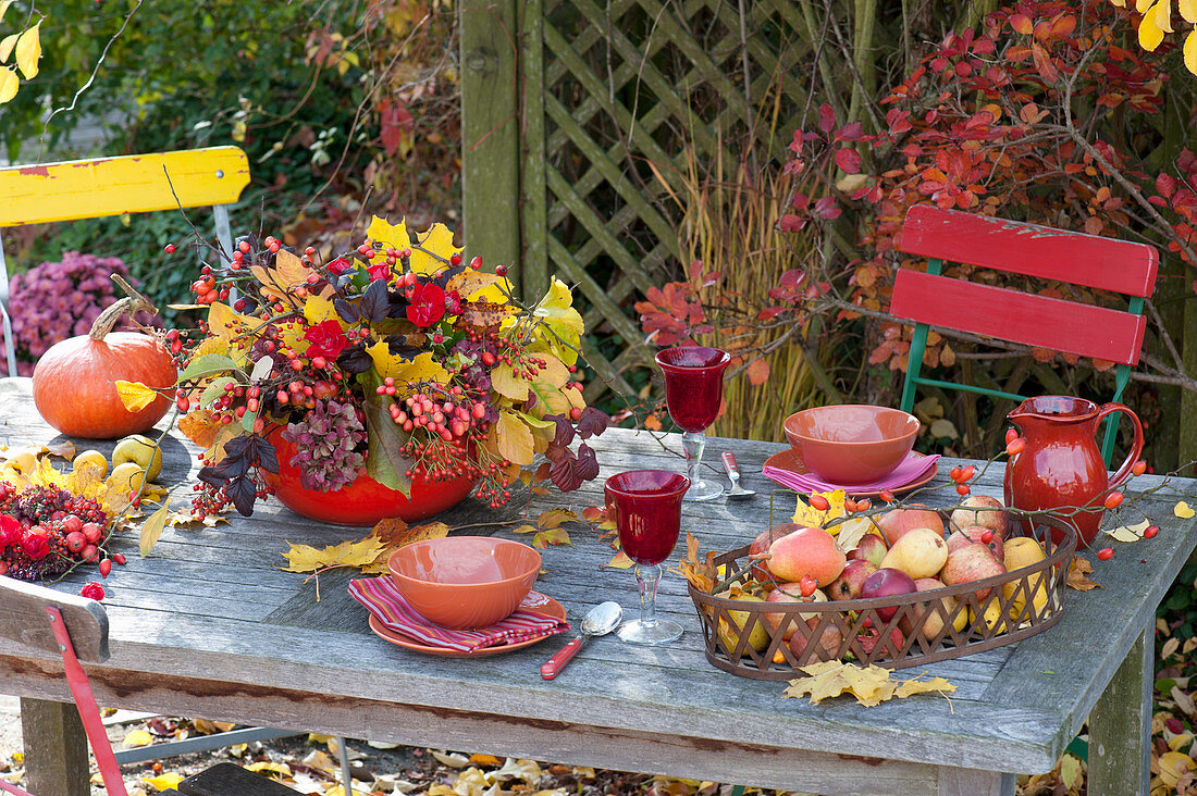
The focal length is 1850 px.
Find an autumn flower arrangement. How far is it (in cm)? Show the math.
Location: (379, 372)
Endpoints: (181, 361), (579, 383)
Apparent size = √((579 - 181)² + (383 - 361)²) = 399 px
Actual size ≈ 42.9 cm
Depth = focal length × actual size / apparent size = 1850 × 42.9 / 399 = 198.9 cm
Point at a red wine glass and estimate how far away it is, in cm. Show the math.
Location: (648, 542)
Endpoints: (645, 471), (650, 643)
Apparent size = √((650 - 645)² + (643 - 471)²) = 172 px
Actual size ≈ 16.2 cm
Depth = focal length × actual size / apparent size = 1850 × 16.2 / 172 = 174.2 cm
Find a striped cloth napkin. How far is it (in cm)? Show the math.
Location: (447, 637)
Endpoints: (349, 594), (563, 632)
Apparent size = √((563 - 349)² + (632 - 594)²) = 217 px
Actual size ≈ 20.9 cm
Depth = focal length × actual size / apparent size = 1850 × 20.9 / 217 = 178.2 cm
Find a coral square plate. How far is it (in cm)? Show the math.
Location: (444, 651)
Endpoints: (374, 634), (564, 616)
Apparent size = √((564 - 374)² + (634 - 616)²) = 191 px
Actual size ≈ 18.7 cm
Depth = focal length × actual size / apparent size = 1850 × 18.7 / 191 = 181.1 cm
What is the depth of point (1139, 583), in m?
1.877
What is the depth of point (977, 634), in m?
1.731
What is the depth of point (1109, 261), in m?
2.415
